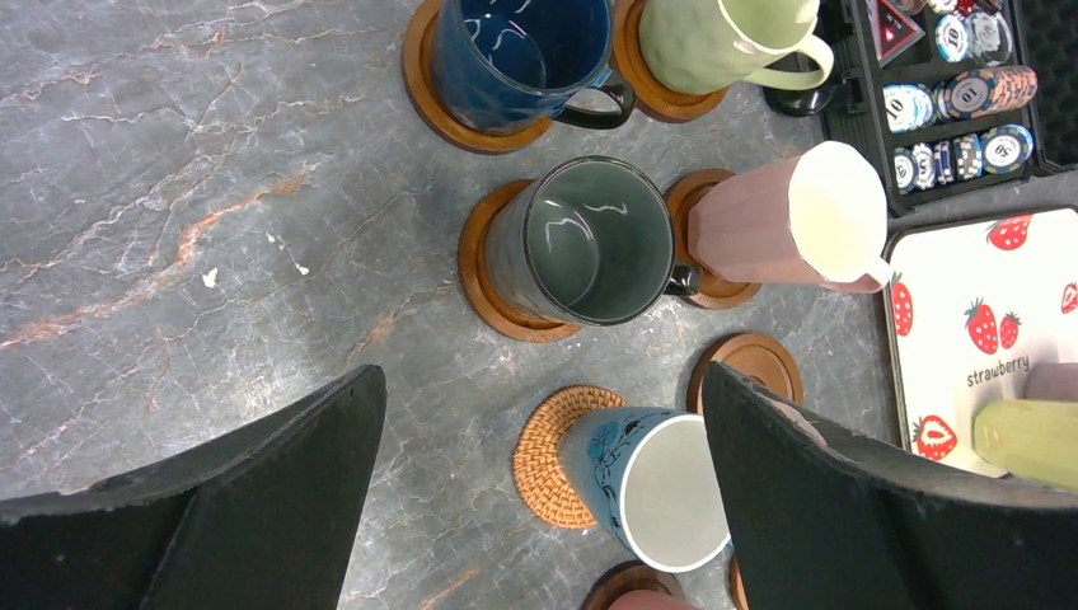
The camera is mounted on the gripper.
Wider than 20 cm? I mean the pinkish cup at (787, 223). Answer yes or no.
No
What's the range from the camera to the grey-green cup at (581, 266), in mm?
About 373 mm
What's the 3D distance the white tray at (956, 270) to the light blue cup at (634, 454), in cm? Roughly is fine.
About 47 cm
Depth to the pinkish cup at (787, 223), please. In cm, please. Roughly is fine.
About 31 cm
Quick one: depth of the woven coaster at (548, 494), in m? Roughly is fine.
About 0.37 m
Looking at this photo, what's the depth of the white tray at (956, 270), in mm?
About 547 mm
